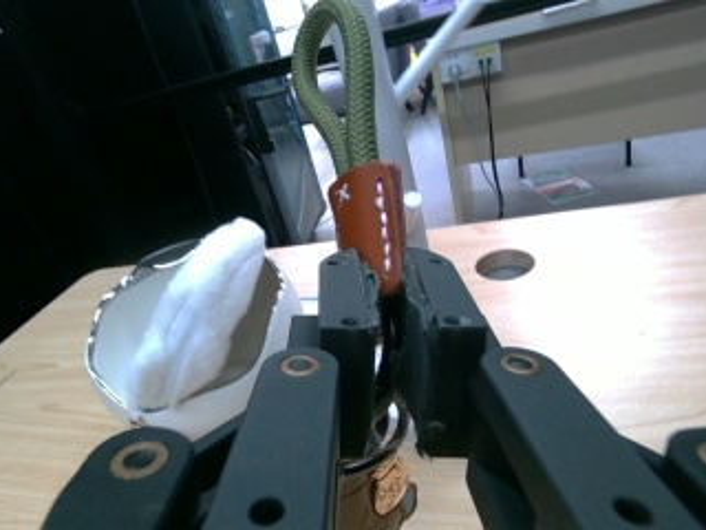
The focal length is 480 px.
Operator: How far is the spot at (232, 100) from me, looking through this camera?
Robot: about 1.505 m
Operator: Checking: how far is the keychain seen at (369, 217) from my camera right now?
Robot: about 0.101 m
Operator: Any idea how far the keychain seen at (369, 217) is from the spot at (241, 250)?
Robot: about 0.167 m
Operator: depth of the spot at (517, 186) relative to the spot at (142, 380), how much more
Robot: about 1.830 m
Operator: Work out which of the spot at (166, 274) and the spot at (148, 155) is closer to the camera.
Robot: the spot at (166, 274)
